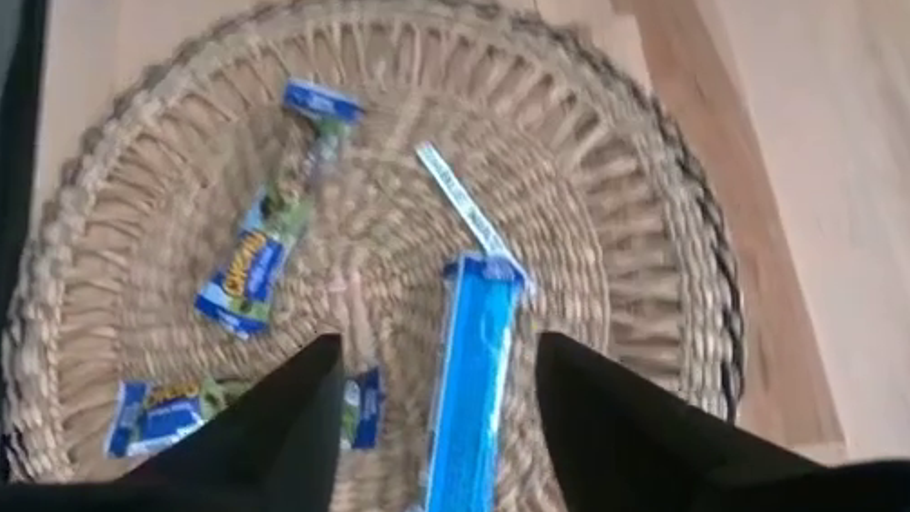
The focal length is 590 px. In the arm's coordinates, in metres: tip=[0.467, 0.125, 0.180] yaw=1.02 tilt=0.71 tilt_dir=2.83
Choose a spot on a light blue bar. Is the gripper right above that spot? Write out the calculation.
Light blue bar: pixel (469, 402)
Spot straight below the gripper: (486, 411)
Offset right in the picture ≈ -0.007 m
Offset up in the picture ≈ 0.004 m
Picture right, in the arm's axes = (cos(yaw), sin(yaw)) = (cos(1.02), sin(1.02)) = (0.523, 0.852)
Picture up, in the arm's axes = (-sin(yaw), cos(yaw)) = (-0.852, 0.523)
Move = offset right · picture right + offset up · picture up = -0.007 · (0.523, 0.852) + 0.004 · (-0.852, 0.523) = (-0.007, -0.004) m
New position = tip + move = (0.467, 0.125) + (-0.007, -0.004) = (0.460, 0.121) m
Distance to move = √((-0.007)² + (-0.004)²) = 0.008 m
Lined up (within 0.02 m)? 0.008 < 0.02, so yes
